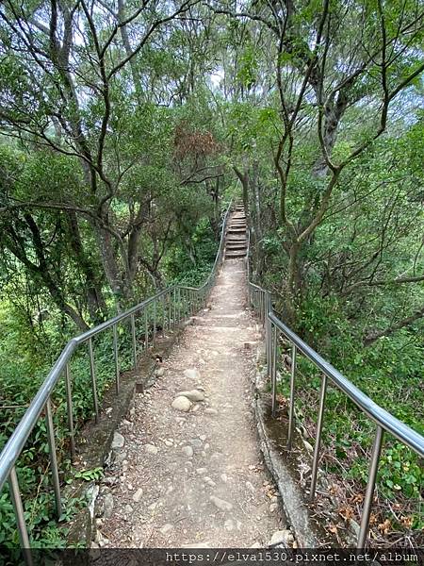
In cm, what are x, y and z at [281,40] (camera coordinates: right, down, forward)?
(67, -234, 284)

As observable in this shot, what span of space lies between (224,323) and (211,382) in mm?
3260

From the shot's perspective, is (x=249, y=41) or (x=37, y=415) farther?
(x=249, y=41)

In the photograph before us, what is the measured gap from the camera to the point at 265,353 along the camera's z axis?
11.9 feet

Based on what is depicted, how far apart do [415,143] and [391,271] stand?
10.5ft

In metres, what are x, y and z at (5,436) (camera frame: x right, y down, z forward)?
(-1.32, 0.98, 1.87)

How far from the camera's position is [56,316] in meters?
6.62

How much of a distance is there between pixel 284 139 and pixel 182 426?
10.2 feet

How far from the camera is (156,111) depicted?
413 centimetres

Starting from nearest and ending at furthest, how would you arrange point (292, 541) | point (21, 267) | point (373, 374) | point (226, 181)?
point (292, 541)
point (373, 374)
point (21, 267)
point (226, 181)

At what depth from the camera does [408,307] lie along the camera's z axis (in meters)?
6.22

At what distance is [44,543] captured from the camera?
1298 mm

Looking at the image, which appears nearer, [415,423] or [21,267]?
[415,423]

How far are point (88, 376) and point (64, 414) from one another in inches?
22.0

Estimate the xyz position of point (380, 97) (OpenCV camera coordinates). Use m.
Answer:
(2.46, -2.70, 4.29)

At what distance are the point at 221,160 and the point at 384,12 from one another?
17.4 feet

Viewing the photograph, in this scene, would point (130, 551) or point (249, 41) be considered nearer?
point (130, 551)

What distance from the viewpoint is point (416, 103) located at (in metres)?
5.29

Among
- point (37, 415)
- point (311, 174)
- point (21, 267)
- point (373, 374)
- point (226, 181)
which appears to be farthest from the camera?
point (226, 181)

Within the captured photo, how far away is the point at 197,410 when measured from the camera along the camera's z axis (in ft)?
9.18

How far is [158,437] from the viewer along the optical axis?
242cm

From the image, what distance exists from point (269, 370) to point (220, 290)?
349 inches

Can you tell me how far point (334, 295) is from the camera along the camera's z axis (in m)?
5.50
